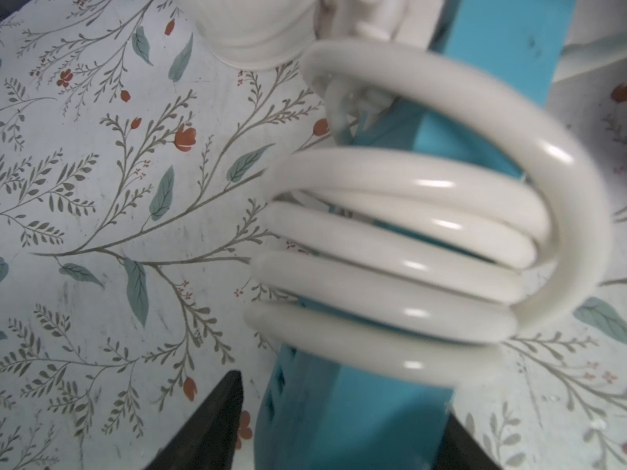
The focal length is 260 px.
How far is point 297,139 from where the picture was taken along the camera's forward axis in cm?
13.5

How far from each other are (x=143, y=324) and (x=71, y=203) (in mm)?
96

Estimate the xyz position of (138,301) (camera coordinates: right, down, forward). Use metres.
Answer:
(-0.098, 0.035, 0.150)

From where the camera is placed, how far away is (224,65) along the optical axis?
0.154 meters

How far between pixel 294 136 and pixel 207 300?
91 millimetres

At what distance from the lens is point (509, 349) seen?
0.322ft

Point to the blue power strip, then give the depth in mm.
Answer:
(505,53), 53 mm

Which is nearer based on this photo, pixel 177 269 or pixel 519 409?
pixel 519 409

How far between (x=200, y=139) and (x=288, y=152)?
5.5 cm

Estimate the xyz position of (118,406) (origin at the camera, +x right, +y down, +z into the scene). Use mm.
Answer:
(-105, 87, 145)

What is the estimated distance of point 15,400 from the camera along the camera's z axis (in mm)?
166

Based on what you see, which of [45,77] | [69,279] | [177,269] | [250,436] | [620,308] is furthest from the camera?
[45,77]

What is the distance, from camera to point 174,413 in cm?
13.5

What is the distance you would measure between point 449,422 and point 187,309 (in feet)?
0.411

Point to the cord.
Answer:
(392, 268)

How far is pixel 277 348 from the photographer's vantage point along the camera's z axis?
0.124 m

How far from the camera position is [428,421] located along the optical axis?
0.178ft

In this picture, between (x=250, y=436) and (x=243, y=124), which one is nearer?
(x=250, y=436)

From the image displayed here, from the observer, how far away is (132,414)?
5.57 inches
